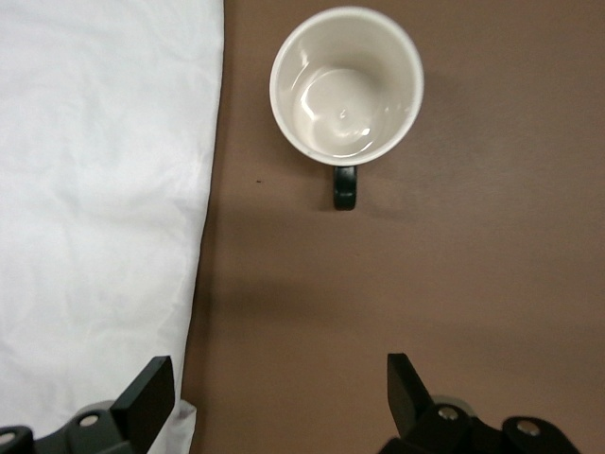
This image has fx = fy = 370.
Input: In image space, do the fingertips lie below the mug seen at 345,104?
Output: yes
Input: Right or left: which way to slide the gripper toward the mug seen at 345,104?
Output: right
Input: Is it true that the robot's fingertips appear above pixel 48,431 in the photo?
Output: yes
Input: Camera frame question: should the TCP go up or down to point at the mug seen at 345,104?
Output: up
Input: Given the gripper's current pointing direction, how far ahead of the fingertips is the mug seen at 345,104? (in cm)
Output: 15.3
